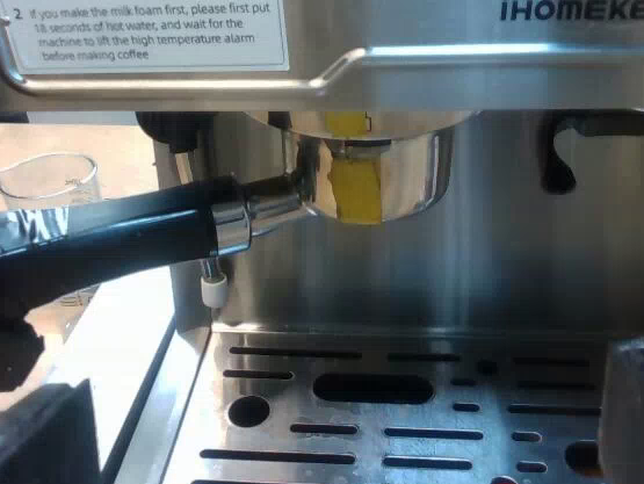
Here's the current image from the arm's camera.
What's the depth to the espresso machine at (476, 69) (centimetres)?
It's roughly 17.3 centimetres from the lens.
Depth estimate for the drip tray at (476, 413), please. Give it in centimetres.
31.7 centimetres, roughly.
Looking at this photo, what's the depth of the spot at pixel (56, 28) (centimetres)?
About 18.0 centimetres from the camera.
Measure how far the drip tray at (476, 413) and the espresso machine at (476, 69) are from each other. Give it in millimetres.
I'd say 189 millimetres.
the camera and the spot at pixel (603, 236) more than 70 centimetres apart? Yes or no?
No
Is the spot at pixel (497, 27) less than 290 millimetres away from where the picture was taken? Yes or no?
Yes
